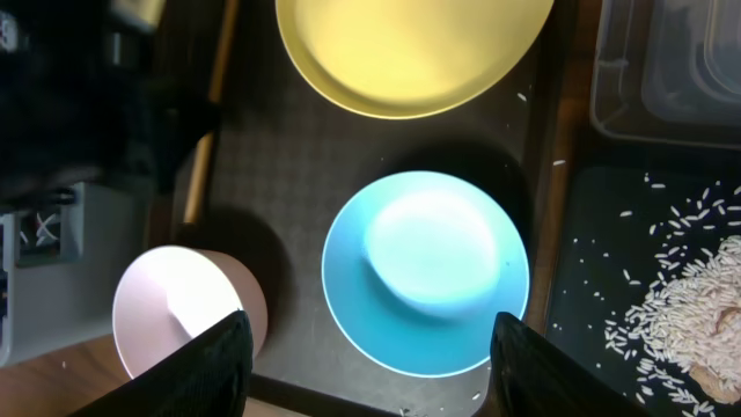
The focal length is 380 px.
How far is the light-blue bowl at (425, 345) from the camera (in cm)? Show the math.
Actual size: about 12.3 cm
Edges: (361, 350), (487, 194)
Size in the image = sqrt((487 - 361)^2 + (350 - 194)^2) = 201 px
Distance = focal length * actual size / size in the image = 380 * 12.3 / 201 = 23.3 cm
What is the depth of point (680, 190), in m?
0.219
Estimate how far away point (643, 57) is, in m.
0.221
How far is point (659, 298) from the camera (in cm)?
22.3
